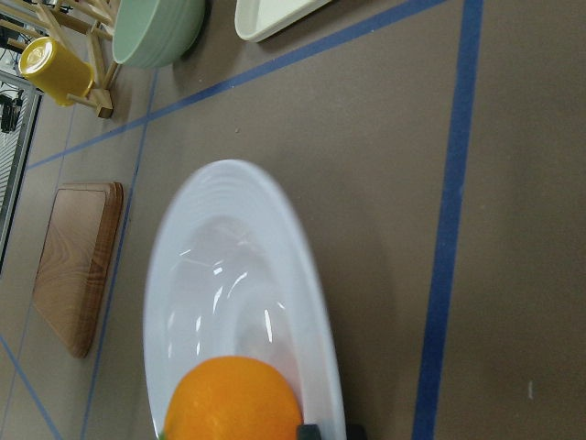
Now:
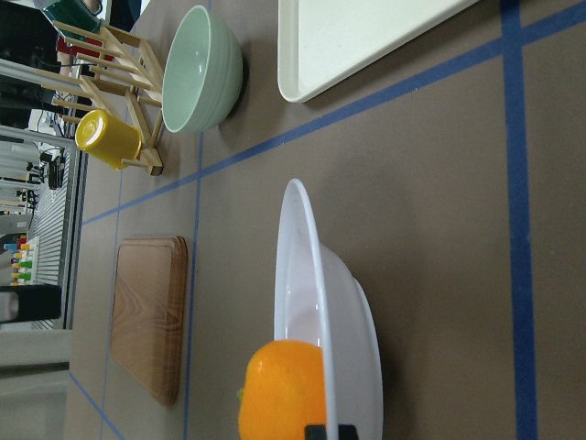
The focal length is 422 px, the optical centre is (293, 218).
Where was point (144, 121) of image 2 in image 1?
[101, 61]
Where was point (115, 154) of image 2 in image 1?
[61, 87]
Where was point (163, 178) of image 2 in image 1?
[111, 121]
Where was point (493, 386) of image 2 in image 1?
[400, 347]
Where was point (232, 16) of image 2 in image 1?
out of view
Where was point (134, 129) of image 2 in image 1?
[86, 66]
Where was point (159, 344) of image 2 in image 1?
[80, 293]
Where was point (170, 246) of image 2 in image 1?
[106, 191]
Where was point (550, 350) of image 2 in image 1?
[463, 311]
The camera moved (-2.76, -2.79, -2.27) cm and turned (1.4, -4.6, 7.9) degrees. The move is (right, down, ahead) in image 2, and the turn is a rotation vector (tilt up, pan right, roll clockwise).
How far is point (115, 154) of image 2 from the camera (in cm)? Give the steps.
In image 1: (61, 87)
Lens distortion: small
Without the rotation = (61, 87) rotated by (-1.4, 4.6, -7.9) degrees = (90, 132)
Parallax in x = 90 - 115 = -25 px
Pixels from centre = 90 - 293 = -203 px
Depth = (focal length * move right - pixels from centre * move ahead) / parallax = (422 * (-2.76) - (-203) * (-2.27)) / (-25) = (-1164.72 - 460.81) / (-25) = -1625.53 / (-25) = 65.0 cm
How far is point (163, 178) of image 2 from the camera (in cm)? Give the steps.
In image 1: (111, 121)
Lens distortion: small
Without the rotation = (111, 121) rotated by (-1.4, 4.6, -7.9) degrees = (140, 157)
Parallax in x = 140 - 163 = -23 px
Pixels from centre = 140 - 293 = -153 px
Depth = (focal length * move right - pixels from centre * move ahead) / parallax = (422 * (-2.76) - (-153) * (-2.27)) / (-23) = (-1164.72 - 347.31) / (-23) = -1512.03 / (-23) = 65.7 cm
